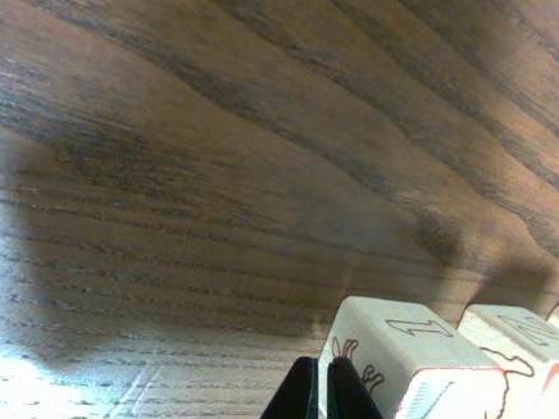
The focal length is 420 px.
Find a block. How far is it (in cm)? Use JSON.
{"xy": [432, 378], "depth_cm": 8.7}
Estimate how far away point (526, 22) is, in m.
0.102
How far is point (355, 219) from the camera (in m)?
0.101
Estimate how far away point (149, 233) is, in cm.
8.1
